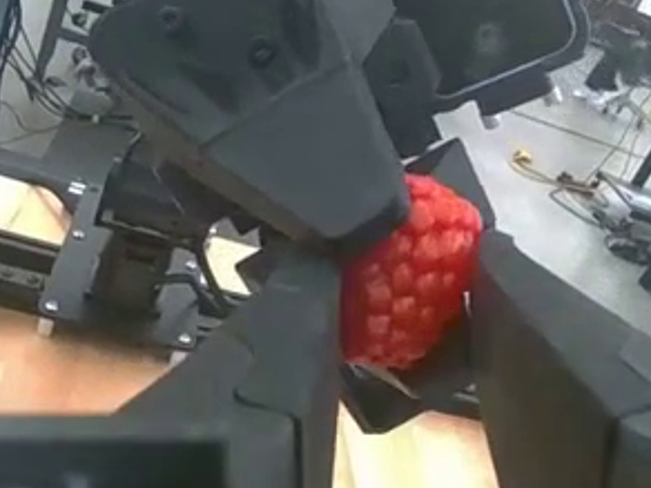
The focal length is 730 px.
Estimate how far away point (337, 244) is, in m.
0.109
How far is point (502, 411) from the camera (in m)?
0.083
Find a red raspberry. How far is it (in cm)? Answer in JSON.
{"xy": [411, 279], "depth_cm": 10.6}
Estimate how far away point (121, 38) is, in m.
0.150
